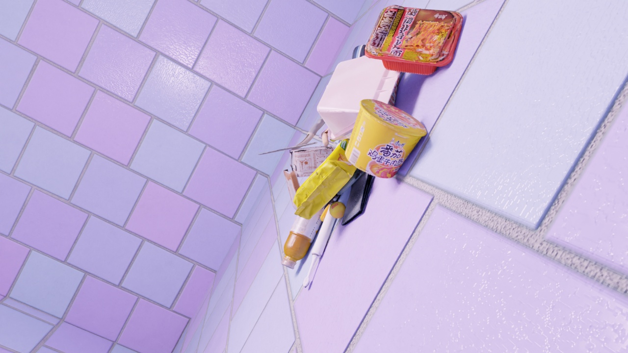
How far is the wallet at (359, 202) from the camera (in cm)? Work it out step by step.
Edges: (362, 173), (347, 224)
Real span ~ 12.1 cm
Span in pixels = sqrt((362 - 347)**2 + (224 - 173)**2) = 53 px
Focal length ~ 450 px
Distance from the camera = focal length * real span / span in pixels = 450 * 12.1 / 53 = 102.7 cm
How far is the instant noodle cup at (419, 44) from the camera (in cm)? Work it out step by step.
Edges: (368, 40), (458, 40)
Real span ~ 19.8 cm
Span in pixels = 458 - 368 = 90 px
Distance from the camera = focal length * real span / span in pixels = 450 * 19.8 / 90 = 99.0 cm
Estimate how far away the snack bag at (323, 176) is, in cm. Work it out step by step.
Edges: (348, 139), (296, 214)
Real span ~ 21.8 cm
Span in pixels = sqrt((348 - 296)**2 + (214 - 139)**2) = 91 px
Distance from the camera = focal length * real span / span in pixels = 450 * 21.8 / 91 = 107.8 cm
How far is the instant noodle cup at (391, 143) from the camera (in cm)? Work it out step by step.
Edges: (359, 103), (427, 132)
Real span ~ 14.2 cm
Span in pixels = sqrt((427 - 359)**2 + (132 - 103)**2) = 74 px
Distance from the camera = focal length * real span / span in pixels = 450 * 14.2 / 74 = 86.4 cm
